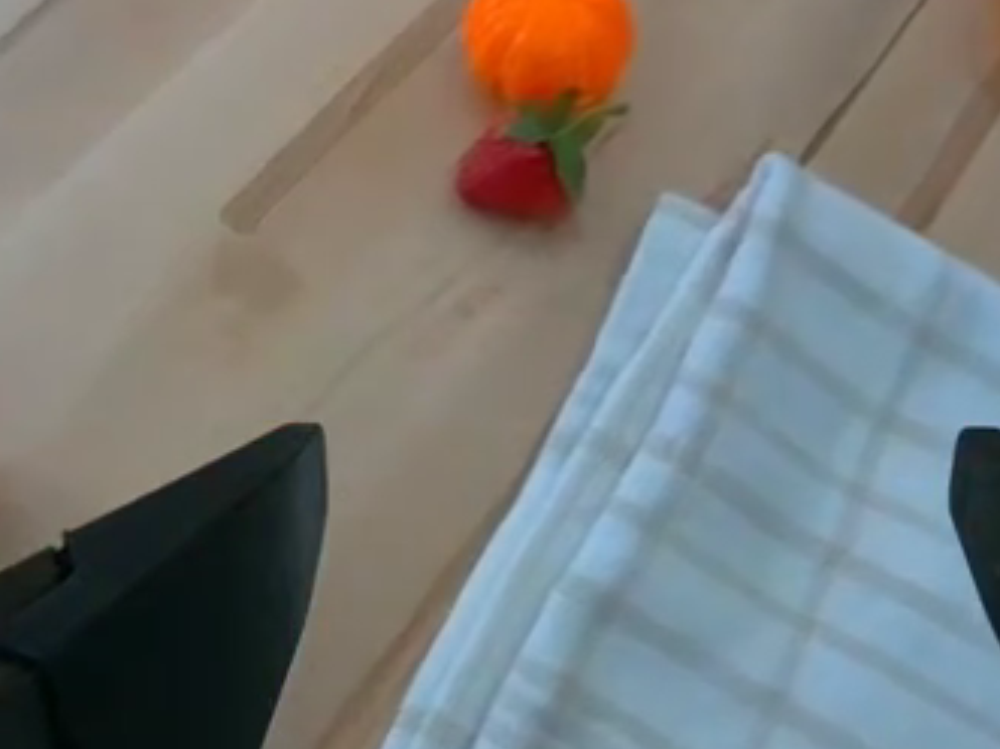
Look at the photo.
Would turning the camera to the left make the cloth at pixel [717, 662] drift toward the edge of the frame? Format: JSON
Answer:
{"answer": "yes"}
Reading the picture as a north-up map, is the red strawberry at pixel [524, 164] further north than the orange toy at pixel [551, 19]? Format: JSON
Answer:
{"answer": "no"}
